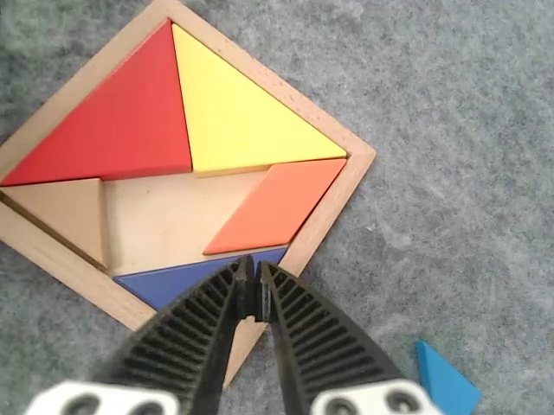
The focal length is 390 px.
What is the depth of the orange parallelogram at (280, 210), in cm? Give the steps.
Actual size ≈ 2.6 cm
Edge pixels: (253, 189), (300, 226)
Size in pixels = √((300 − 253)² + (226 − 189)²) = 60 px
Depth = focal length × actual size / size in pixels = 390 × 2.6 / 60 = 16.9 cm
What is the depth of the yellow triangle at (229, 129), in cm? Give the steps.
Actual size ≈ 4.9 cm
Edge pixels: (196, 174), (261, 87)
Size in pixels = √((261 − 196)² + (174 − 87)²) = 109 px
Depth = focal length × actual size / size in pixels = 390 × 4.9 / 109 = 17.5 cm
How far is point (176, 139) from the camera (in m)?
0.161
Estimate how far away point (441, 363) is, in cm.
17.2
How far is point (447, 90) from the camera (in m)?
0.213
